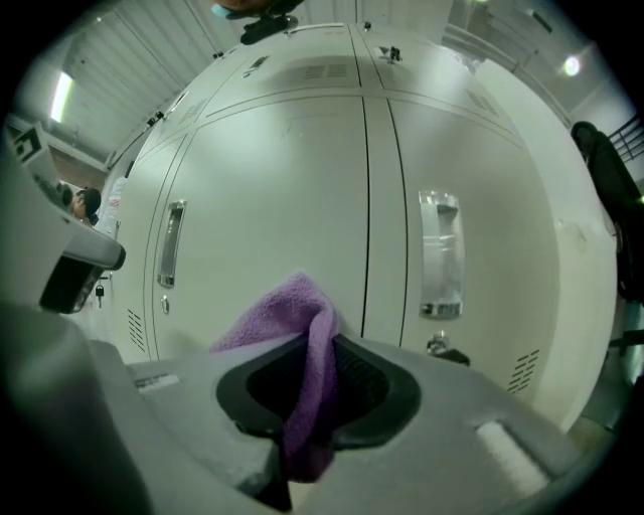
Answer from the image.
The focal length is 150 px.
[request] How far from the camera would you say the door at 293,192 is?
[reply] Maybe 5.0 inches.
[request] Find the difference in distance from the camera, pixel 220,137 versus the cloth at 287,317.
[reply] 1.5 inches, approximately.
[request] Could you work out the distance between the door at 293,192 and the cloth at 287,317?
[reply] 4.1 inches or so.
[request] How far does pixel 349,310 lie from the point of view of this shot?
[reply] Depth: 4.3 inches.
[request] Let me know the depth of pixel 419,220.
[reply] Maybe 4.4 inches.
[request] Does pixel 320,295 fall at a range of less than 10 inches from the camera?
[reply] yes
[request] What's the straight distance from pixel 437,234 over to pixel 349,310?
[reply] Around 3.7 inches.
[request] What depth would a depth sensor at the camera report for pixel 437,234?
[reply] Around 4.3 inches.
